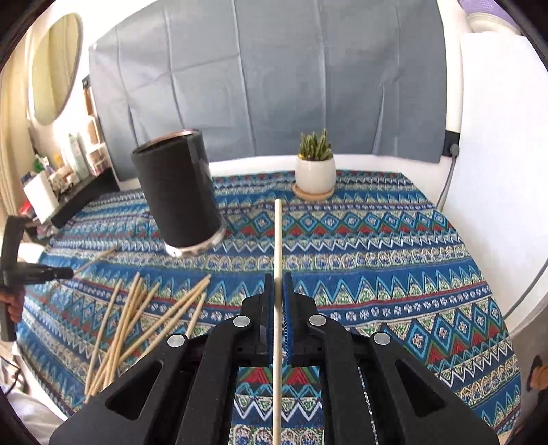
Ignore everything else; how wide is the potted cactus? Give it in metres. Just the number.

0.068

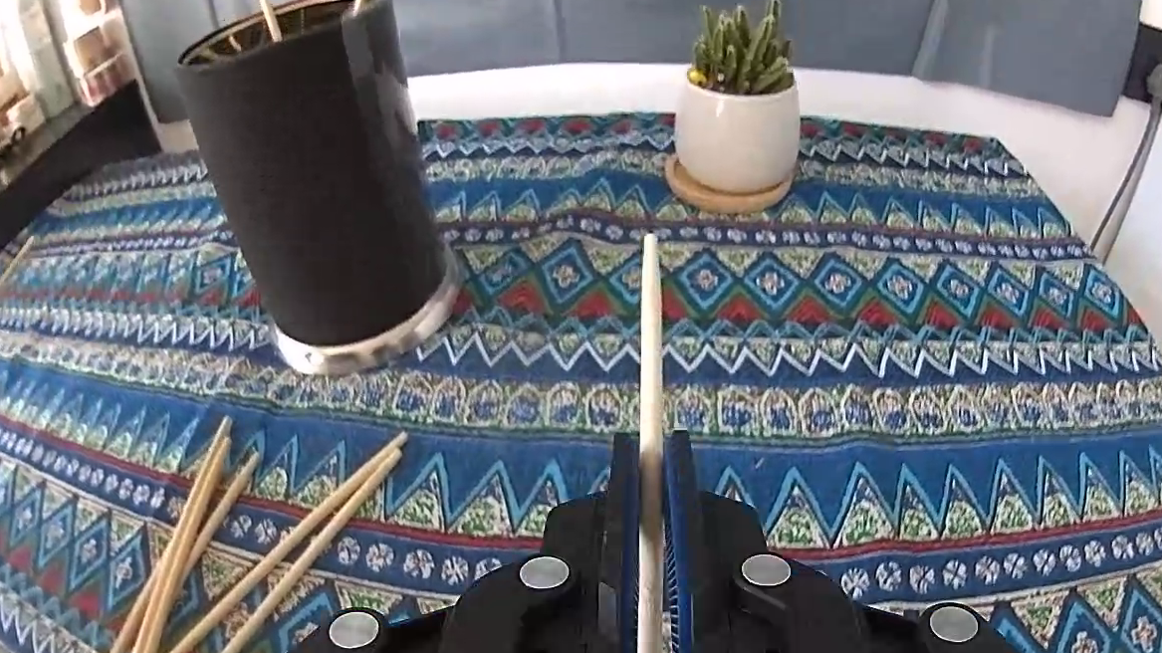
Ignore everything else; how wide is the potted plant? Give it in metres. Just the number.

0.068

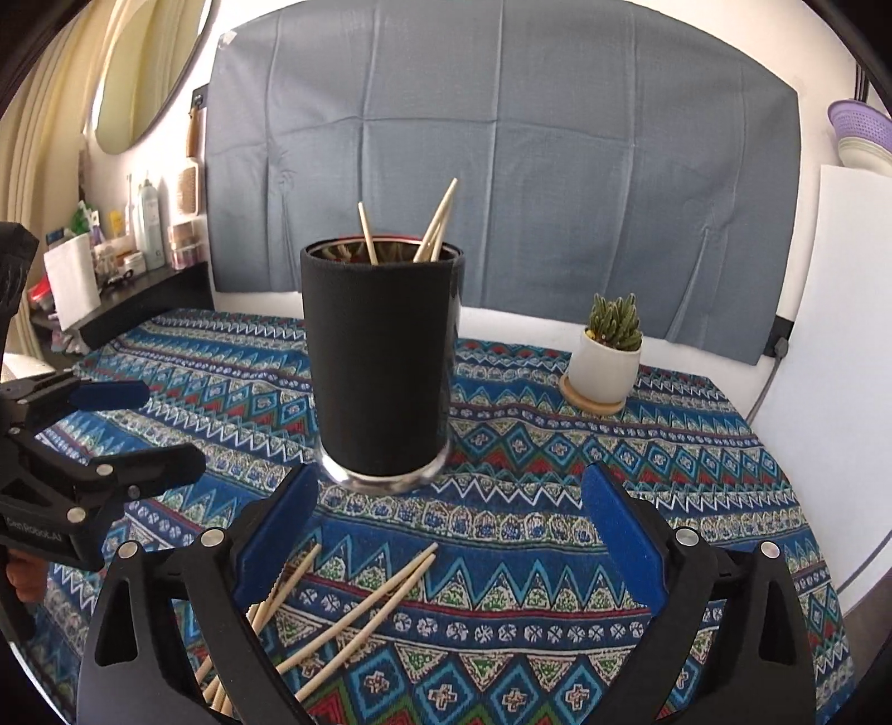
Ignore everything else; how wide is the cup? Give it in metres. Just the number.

0.092

